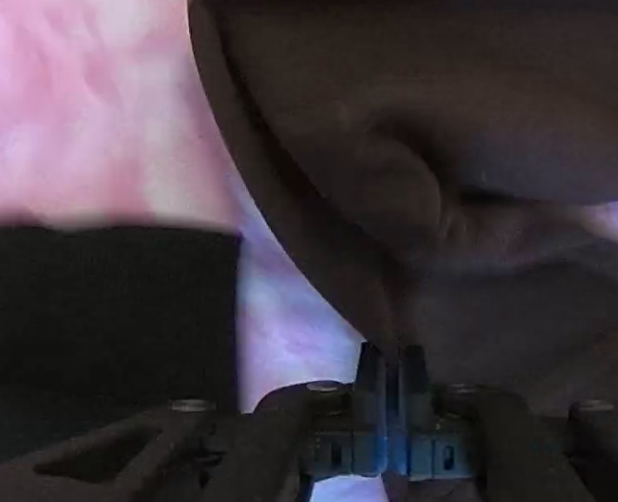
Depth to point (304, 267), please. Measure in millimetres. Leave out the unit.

166

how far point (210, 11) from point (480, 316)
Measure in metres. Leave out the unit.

0.123

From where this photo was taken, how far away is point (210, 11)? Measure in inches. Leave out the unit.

7.2

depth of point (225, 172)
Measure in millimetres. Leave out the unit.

175

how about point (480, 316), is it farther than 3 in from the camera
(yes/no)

yes

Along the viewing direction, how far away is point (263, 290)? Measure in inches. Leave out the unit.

6.6

